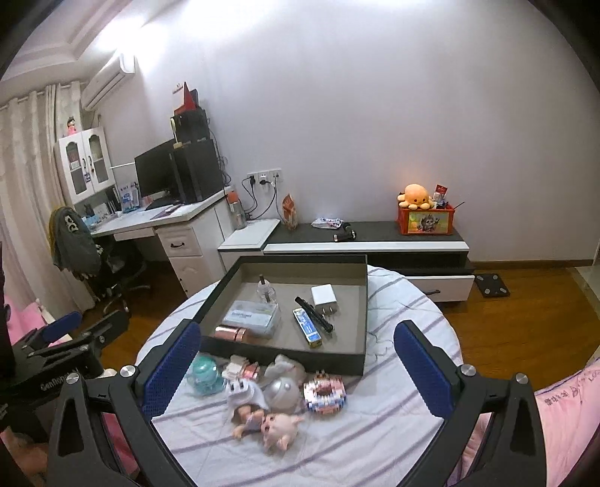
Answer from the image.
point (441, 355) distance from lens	2.8 in
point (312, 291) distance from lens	16.6 in
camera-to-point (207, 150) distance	50.9 in
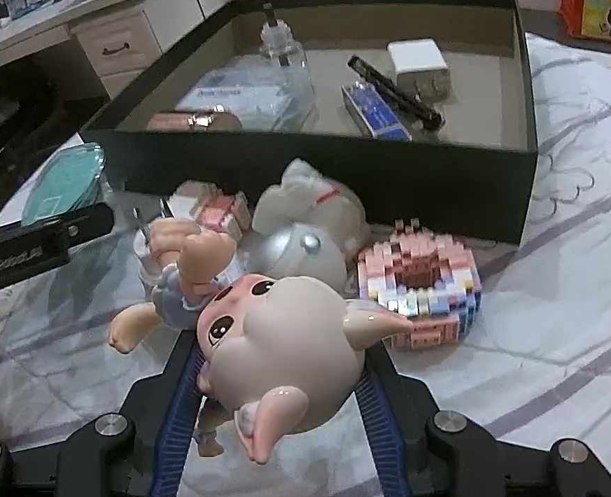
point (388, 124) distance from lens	9.8 in
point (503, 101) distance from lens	10.7 in
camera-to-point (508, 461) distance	2.8 in
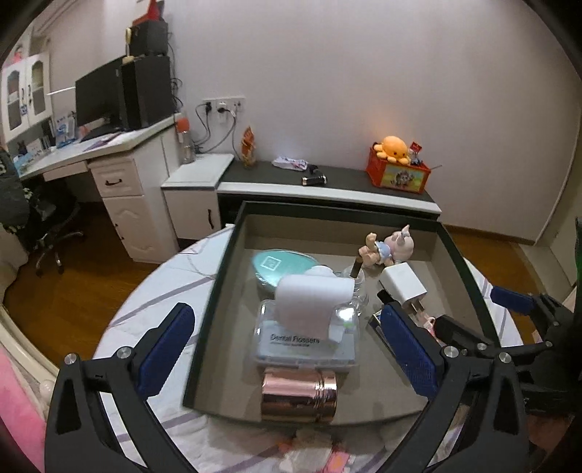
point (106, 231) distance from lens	51.5 in
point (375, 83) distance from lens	36.4 in
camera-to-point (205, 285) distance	9.4 in
